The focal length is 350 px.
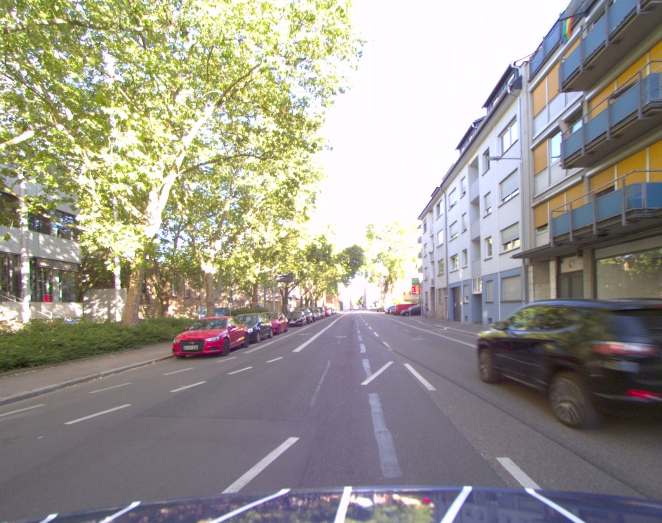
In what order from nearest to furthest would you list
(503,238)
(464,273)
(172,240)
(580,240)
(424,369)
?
(424,369), (580,240), (503,238), (464,273), (172,240)

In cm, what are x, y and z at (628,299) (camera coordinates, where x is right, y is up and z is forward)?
(1076, -138, 1212)

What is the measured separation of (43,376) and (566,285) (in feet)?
59.6

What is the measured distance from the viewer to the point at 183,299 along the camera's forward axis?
50658 millimetres

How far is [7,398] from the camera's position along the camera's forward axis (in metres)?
7.29

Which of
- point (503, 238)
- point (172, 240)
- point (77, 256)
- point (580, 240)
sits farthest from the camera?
point (172, 240)

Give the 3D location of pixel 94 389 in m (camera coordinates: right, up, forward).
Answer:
(-5.62, -3.10, 8.44)

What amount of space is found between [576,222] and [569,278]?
356cm

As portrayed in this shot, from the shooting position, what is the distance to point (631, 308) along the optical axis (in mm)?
12087

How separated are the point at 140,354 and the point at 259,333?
5199 mm

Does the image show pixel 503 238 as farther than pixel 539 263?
Yes

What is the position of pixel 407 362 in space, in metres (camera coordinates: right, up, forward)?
(2.29, -2.99, 10.01)

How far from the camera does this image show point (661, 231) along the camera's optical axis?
9486mm

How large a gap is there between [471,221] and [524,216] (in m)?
9.01

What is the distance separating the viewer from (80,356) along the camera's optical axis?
1137cm

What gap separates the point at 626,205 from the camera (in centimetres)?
914

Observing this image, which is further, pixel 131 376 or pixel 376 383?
pixel 131 376

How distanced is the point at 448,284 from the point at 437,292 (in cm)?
496

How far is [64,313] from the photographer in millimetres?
27006

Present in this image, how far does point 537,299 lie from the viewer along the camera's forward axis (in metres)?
16.3

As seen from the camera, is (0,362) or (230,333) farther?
(230,333)

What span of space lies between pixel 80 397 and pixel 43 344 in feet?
15.3

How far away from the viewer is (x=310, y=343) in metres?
16.7
